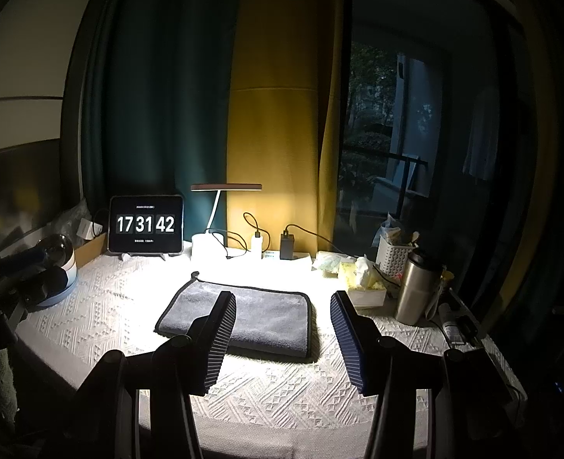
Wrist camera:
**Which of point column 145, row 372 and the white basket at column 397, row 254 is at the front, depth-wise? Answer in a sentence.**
Between point column 145, row 372 and the white basket at column 397, row 254, the one more in the foreground is point column 145, row 372.

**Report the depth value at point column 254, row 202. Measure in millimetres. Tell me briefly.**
The camera is separated from point column 254, row 202 by 682mm.

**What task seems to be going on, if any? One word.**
Unclear

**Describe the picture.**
Open black gripper fingers face a lamp-lit table with a grey cloth, a digital clock, a tissue box and a steel tumbler, in front of green and yellow curtains and a dark window.

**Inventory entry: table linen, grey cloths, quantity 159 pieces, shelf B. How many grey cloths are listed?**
159 pieces

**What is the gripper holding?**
The gripper isn't holding anything; its black fingers are open and empty.

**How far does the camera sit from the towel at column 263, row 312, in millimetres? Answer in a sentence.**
In camera coordinates, the towel at column 263, row 312 has a depth of 482mm.

